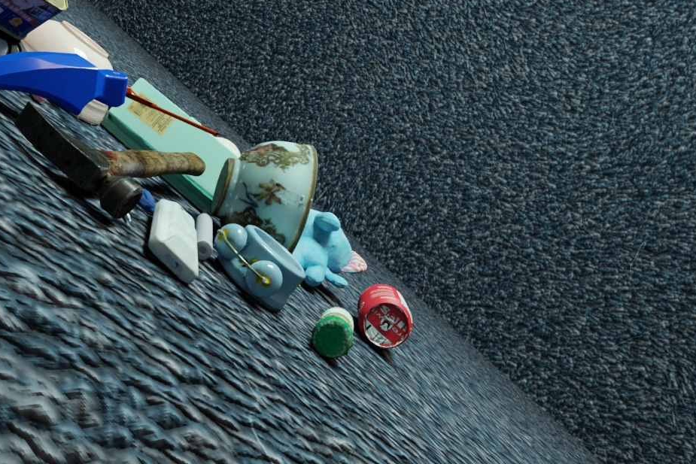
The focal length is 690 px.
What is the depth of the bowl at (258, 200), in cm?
82.5
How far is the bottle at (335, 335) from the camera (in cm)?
74.4
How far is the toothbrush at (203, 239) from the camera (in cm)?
75.4
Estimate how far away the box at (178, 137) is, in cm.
90.3
